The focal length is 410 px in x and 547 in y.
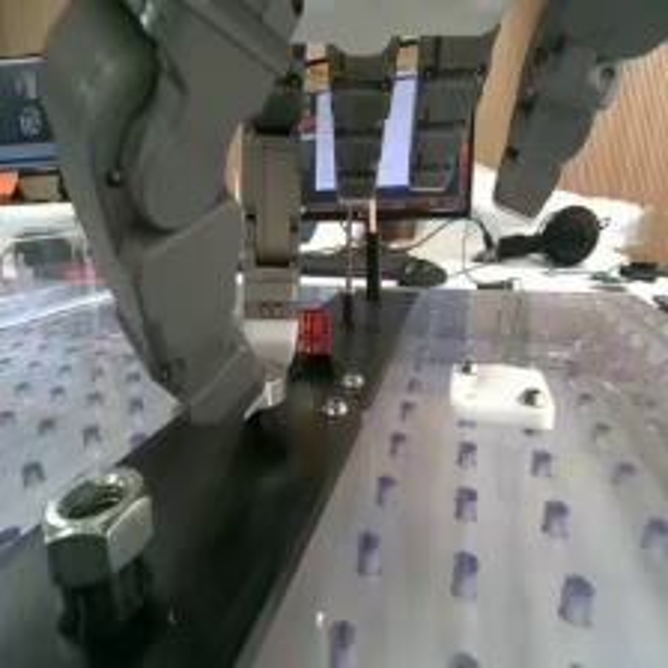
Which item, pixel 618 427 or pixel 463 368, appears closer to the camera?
pixel 618 427

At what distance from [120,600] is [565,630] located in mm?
90

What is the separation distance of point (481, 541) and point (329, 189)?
100.4 centimetres

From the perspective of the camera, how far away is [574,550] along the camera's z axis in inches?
4.01

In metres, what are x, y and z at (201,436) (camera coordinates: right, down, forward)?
(-0.048, 0.027, 0.142)

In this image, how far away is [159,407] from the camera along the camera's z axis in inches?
7.22

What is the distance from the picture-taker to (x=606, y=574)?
9.5cm

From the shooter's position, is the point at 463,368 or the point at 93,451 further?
the point at 463,368

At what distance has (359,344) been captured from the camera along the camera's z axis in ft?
0.742

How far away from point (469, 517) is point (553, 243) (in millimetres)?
873

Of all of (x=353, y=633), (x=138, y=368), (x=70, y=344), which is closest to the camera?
(x=353, y=633)

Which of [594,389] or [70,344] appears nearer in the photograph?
[594,389]

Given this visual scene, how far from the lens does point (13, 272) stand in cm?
38.2

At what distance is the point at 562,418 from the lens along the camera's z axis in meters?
0.160

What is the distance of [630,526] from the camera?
0.356 ft

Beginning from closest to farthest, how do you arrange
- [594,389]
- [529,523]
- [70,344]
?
[529,523], [594,389], [70,344]

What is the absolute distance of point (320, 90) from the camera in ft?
3.445

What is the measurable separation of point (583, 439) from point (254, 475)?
0.116 m

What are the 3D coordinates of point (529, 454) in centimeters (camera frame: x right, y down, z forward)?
(6.5, 3.2, 13.9)

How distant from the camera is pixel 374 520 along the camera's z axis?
0.114m

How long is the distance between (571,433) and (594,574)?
6.2 centimetres

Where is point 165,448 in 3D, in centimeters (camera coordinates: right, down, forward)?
(-5.8, 3.0, 13.7)
